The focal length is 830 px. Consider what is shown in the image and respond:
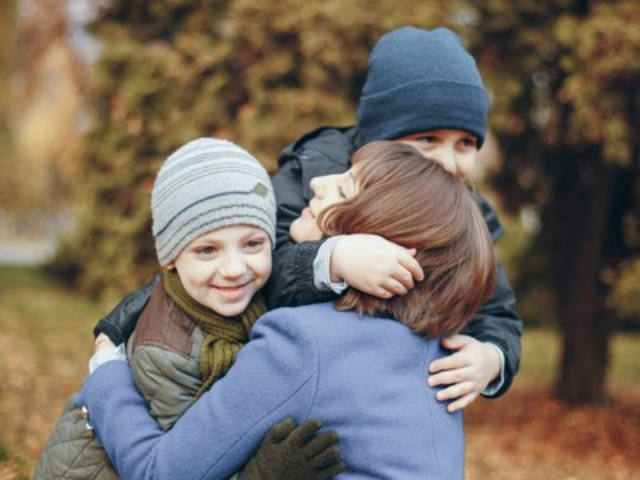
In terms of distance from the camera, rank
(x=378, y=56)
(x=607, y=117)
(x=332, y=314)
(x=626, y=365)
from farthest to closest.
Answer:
(x=626, y=365) → (x=607, y=117) → (x=378, y=56) → (x=332, y=314)

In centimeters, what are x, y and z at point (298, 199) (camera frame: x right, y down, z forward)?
(-7, -14, 287)

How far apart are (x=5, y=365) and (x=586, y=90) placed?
5848 mm

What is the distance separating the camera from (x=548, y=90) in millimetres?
7169

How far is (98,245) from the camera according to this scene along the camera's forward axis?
7.97 metres

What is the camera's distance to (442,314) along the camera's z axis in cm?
221

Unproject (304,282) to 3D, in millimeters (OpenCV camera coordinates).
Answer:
(-42, 117, 2297)

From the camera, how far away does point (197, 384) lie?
2236 millimetres

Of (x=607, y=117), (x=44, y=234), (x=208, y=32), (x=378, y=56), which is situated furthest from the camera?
(x=44, y=234)

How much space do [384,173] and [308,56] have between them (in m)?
4.07

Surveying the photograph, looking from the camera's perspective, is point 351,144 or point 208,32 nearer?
point 351,144

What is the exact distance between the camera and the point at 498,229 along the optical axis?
3.17 meters

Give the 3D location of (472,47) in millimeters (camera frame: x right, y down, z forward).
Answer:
(1197, -1511, 6463)

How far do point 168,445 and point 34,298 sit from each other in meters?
12.8

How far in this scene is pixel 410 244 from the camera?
2.20 m

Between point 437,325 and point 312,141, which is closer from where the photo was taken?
point 437,325

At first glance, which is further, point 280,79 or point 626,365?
point 626,365

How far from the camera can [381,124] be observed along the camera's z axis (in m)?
3.12

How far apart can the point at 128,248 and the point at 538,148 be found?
373 cm

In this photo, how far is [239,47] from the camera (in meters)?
6.50

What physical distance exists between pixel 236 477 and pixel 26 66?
18.3m

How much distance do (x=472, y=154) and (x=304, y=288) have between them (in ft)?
3.78

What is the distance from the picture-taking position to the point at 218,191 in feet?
7.46
